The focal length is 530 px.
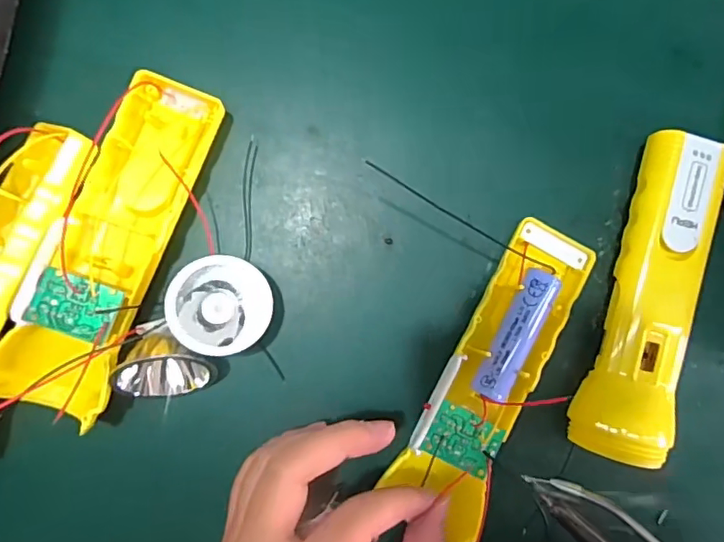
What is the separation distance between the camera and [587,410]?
25.9 cm

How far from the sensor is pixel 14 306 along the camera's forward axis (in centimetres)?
24.9

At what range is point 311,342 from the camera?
0.281 m

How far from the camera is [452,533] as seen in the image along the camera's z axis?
0.252 metres

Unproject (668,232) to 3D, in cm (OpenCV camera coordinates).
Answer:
(15.2, -1.9, 24.8)

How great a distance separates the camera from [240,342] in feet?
0.837

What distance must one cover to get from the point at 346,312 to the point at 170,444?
11.0 centimetres

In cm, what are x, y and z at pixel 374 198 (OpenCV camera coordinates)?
(0.8, -3.9, 28.3)

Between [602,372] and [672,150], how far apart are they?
117 mm

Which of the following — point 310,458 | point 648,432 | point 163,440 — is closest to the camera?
point 310,458

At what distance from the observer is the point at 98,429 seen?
278 millimetres

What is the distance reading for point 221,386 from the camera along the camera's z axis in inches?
11.07

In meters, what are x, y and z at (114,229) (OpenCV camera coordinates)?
(-0.118, -0.020, 0.273)

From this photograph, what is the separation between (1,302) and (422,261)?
0.618 ft

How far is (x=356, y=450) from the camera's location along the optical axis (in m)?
0.217

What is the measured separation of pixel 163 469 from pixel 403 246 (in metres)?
0.167

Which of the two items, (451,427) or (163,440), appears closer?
(451,427)

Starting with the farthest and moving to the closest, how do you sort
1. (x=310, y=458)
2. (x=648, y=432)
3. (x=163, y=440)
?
(x=163, y=440), (x=648, y=432), (x=310, y=458)

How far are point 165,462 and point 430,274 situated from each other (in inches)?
6.51

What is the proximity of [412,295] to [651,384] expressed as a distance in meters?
0.126

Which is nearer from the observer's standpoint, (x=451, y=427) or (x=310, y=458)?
(x=310, y=458)

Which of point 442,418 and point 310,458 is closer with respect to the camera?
point 310,458

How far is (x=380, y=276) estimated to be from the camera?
280 mm
